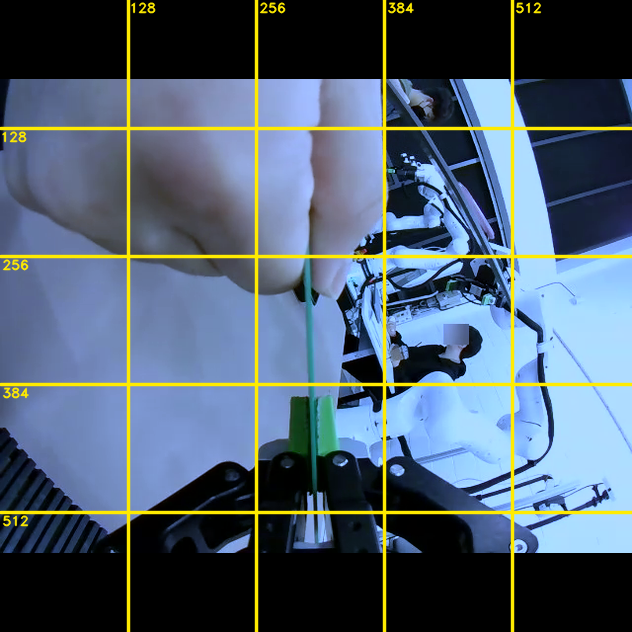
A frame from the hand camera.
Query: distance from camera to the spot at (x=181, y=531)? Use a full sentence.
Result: The camera is separated from the spot at (x=181, y=531) by 7.7 centimetres.
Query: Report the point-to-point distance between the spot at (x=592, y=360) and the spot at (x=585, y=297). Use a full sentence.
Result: The direct distance between the spot at (x=592, y=360) and the spot at (x=585, y=297) works out to 117.2 centimetres.
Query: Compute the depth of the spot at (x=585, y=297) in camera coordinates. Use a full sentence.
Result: The z-distance from the camera to the spot at (x=585, y=297) is 377.9 centimetres.
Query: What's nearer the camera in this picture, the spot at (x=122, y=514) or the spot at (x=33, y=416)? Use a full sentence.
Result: In the depth comparison of the spot at (x=122, y=514) and the spot at (x=33, y=416), the closer one is the spot at (x=33, y=416).
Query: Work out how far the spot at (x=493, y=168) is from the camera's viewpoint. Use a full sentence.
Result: Looking through the camera, the spot at (x=493, y=168) is about 386.3 centimetres away.
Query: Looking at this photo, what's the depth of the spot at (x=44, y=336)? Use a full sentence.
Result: The camera sees the spot at (x=44, y=336) at a depth of 19.7 centimetres.
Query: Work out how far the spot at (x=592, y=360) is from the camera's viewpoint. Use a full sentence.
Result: The distance between the lens and the spot at (x=592, y=360) is 305.2 centimetres.
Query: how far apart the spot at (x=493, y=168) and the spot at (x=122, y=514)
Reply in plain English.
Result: Straight-line distance, the spot at (x=493, y=168) to the spot at (x=122, y=514): 484.2 centimetres.
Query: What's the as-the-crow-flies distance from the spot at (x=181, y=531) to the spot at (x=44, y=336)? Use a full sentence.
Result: The Euclidean distance from the spot at (x=181, y=531) to the spot at (x=44, y=336) measures 19.8 centimetres.
